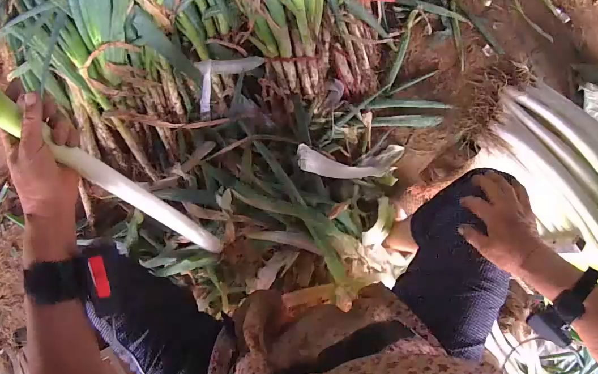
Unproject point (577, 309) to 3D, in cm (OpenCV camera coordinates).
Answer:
(30.9, 13.2, 27.9)

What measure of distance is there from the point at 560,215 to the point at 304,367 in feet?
1.726

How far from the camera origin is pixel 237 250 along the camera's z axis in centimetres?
69.9

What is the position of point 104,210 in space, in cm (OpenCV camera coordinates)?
(-52.7, 5.0, 83.6)

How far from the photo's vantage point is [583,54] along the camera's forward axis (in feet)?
3.347

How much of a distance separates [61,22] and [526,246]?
3.192ft

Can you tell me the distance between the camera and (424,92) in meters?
0.951

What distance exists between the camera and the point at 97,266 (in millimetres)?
269

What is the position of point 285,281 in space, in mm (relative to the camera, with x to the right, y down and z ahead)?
(-29, 191, 694)

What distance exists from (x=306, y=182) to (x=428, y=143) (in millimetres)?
375

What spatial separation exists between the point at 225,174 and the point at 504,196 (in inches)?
22.47

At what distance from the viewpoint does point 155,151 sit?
0.844 meters

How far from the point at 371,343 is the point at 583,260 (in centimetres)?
44.1

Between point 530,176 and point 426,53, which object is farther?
point 426,53

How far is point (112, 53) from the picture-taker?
67.7 centimetres

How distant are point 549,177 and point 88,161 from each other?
690 millimetres

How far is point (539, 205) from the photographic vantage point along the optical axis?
0.523 meters

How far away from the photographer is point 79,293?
0.882 ft

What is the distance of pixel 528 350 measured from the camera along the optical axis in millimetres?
701
